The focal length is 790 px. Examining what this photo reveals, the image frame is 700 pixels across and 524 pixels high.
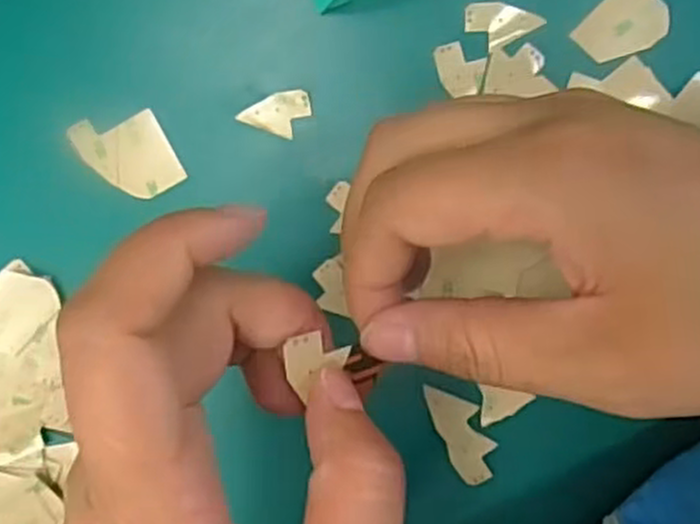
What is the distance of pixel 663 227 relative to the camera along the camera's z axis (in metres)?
0.16

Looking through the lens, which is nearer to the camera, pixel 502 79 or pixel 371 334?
pixel 371 334

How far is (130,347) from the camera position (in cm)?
15.7

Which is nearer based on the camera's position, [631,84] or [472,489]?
[631,84]

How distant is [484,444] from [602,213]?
0.507 feet

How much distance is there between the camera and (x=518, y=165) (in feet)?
0.54

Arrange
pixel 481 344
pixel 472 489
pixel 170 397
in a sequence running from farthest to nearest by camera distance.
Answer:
pixel 472 489, pixel 481 344, pixel 170 397

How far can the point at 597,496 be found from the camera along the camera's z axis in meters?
0.28

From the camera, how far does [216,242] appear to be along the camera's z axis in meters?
0.17

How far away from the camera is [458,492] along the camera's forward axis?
0.30m

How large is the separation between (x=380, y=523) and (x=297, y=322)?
50 millimetres

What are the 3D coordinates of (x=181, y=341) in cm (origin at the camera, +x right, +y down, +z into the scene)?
(-3.7, 1.7, 17.5)

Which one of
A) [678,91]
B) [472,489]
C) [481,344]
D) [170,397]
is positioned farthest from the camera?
[472,489]

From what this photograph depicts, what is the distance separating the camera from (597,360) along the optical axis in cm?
17.4

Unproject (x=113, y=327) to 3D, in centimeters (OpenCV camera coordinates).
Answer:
(-4.6, 1.2, 15.5)

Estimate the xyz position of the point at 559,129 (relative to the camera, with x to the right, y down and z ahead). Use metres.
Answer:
(0.044, -0.028, 0.166)

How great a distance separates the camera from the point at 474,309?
0.19m

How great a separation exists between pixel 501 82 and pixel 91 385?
0.18m

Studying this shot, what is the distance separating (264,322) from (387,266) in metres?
0.03

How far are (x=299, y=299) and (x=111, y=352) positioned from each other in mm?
57

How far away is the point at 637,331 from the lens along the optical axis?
16.8 centimetres

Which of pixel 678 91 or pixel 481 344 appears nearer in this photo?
pixel 481 344
